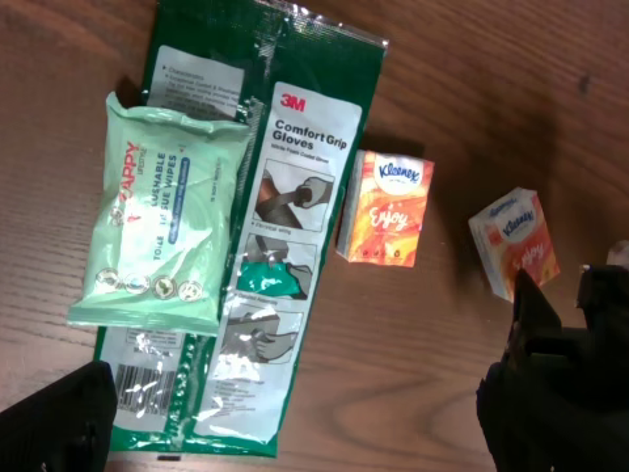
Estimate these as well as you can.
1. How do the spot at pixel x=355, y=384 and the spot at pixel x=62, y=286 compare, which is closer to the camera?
spot at pixel x=62, y=286
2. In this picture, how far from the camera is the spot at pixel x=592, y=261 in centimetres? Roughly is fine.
39
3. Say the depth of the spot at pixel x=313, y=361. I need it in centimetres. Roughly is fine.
32
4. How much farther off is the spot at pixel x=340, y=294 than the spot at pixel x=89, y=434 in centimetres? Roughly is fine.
23
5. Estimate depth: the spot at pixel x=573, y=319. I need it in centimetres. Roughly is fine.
40
